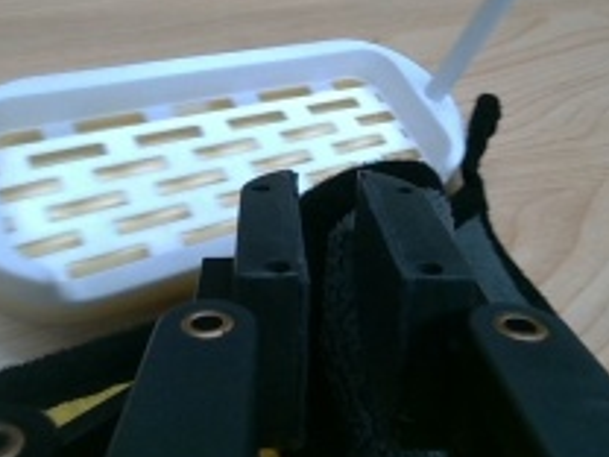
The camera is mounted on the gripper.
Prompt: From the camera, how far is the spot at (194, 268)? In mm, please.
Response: Looks like 171 millimetres.

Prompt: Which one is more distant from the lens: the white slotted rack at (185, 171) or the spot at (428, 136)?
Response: The spot at (428, 136) sits farther back.

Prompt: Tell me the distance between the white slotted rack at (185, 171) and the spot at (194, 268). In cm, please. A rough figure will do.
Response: Somewhere around 3 centimetres.

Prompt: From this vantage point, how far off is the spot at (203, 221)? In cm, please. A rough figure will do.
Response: I'd say 18 centimetres.

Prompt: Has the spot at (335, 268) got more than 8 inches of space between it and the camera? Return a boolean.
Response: false

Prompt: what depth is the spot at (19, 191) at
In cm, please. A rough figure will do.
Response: The spot at (19, 191) sits about 17 centimetres away.

